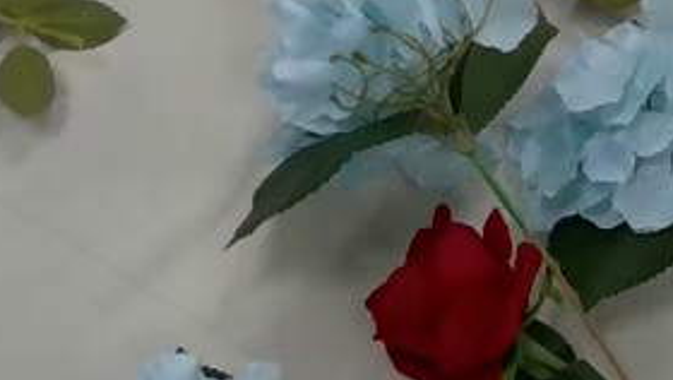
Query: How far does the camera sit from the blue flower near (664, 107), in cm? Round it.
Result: Looks like 47 cm.
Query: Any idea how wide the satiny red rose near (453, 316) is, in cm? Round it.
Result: About 6 cm.
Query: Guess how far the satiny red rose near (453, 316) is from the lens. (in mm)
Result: 403 mm or so.
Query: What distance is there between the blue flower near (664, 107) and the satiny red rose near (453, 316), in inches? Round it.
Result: The distance is about 6 in.
